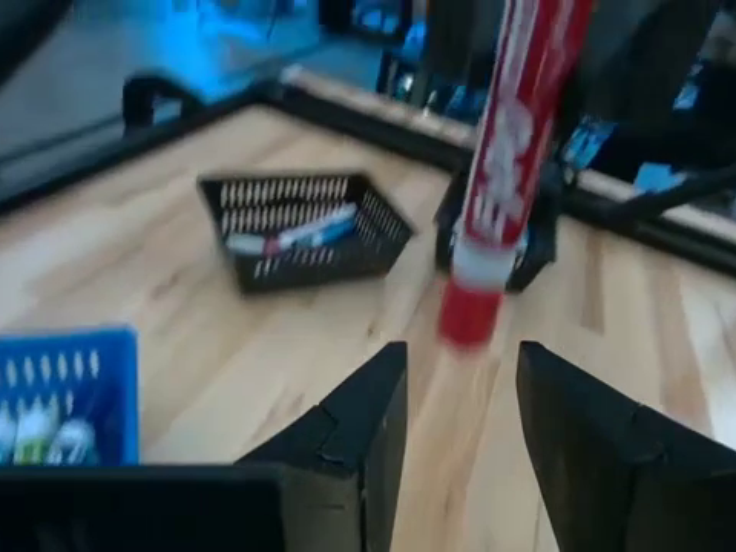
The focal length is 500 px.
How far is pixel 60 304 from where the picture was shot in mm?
359

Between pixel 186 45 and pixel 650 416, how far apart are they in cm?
389.8

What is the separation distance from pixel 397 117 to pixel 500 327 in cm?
42.7

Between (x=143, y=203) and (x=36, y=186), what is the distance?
3.13 inches

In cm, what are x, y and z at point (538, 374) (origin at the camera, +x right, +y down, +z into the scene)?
(3.1, 1.8, 8.8)

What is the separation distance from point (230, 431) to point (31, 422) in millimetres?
98

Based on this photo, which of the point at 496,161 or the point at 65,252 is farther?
the point at 65,252

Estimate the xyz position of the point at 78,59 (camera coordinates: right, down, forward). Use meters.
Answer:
(-1.581, -1.195, 2.909)

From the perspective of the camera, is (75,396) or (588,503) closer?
(588,503)

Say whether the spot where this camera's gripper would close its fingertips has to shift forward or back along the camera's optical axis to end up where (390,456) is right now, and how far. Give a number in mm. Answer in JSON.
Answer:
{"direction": "back", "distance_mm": 28}

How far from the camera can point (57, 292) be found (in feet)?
1.21

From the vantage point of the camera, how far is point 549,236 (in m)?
0.46

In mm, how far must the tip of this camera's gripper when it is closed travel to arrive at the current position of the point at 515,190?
48

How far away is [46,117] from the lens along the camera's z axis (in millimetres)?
2340

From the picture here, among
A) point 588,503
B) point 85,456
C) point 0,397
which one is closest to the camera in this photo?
point 588,503

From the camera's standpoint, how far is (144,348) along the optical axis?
34.1cm

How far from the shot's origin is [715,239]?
1.964 feet

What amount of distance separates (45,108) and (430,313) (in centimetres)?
262.6

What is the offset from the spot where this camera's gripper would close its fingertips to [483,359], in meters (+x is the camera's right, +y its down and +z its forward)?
(0.069, 0.045, 0.274)

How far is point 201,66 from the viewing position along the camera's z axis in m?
3.17

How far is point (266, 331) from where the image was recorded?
1.214 ft

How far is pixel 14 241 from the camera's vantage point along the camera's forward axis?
1.314 ft

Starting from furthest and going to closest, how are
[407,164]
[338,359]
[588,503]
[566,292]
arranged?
[407,164] → [566,292] → [338,359] → [588,503]

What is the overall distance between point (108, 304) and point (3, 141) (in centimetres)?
222.1

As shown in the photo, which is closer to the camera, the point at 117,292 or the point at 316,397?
the point at 316,397

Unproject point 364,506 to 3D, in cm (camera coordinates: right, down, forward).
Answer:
(0.0, 2.9, 6.2)

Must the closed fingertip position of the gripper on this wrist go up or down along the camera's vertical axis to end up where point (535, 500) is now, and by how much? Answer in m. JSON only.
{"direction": "down", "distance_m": 0.118}
